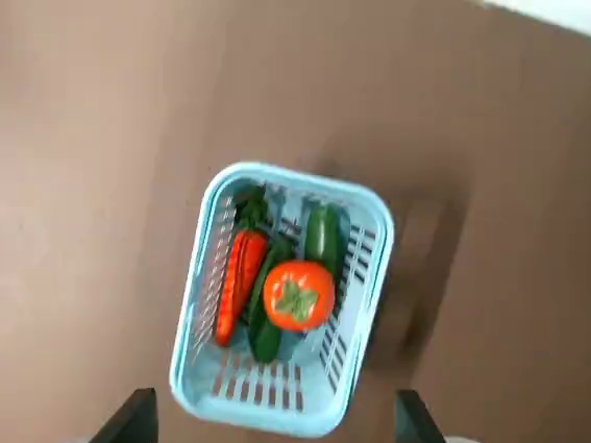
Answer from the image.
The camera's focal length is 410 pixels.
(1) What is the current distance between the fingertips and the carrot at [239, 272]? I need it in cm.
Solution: 37.9
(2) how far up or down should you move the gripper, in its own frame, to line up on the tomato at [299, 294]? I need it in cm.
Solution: down: 3.4
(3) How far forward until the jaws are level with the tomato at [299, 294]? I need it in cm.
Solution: 32.7
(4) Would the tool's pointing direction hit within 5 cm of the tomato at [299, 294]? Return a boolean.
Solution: true
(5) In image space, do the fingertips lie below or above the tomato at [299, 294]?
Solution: below
